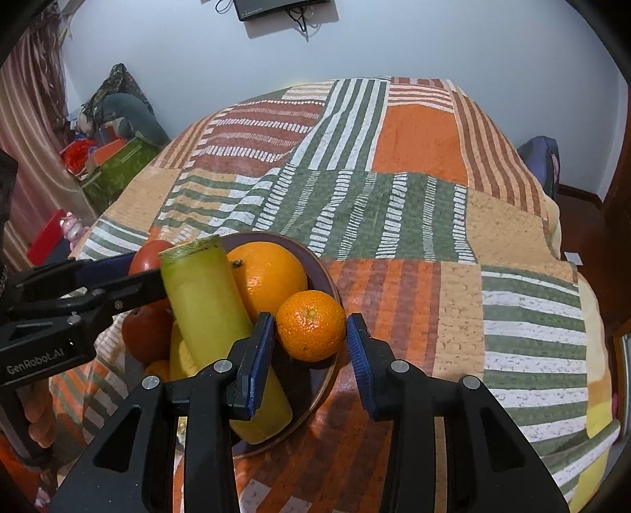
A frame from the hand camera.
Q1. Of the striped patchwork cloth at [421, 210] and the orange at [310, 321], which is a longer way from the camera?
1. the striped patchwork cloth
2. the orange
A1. 1

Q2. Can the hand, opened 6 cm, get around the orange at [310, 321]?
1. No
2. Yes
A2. 2

